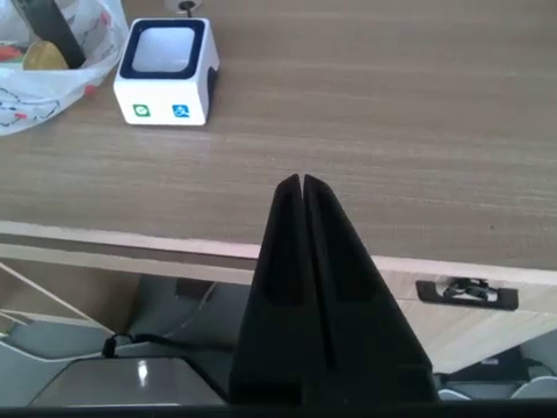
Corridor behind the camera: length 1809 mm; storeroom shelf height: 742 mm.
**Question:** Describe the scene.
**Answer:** A black gripper points towards a wood-grain counter seen from above. A small boxy device with a dark-framed top and a plastic bag holding some items sit at the upper left. Below the counter's edge there are cables and a grey floor.

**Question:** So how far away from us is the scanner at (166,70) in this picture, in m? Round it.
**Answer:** 0.40 m

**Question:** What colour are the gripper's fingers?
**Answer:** The gripper's fingers are black.

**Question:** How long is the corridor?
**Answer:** The corridor is 1809 mm long.

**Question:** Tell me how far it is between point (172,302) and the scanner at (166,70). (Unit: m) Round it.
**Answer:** 0.80 m

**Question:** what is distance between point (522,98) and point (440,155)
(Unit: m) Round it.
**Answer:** 0.15 m

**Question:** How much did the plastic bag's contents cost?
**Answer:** I can't tell from the photo what the bag's contents cost.

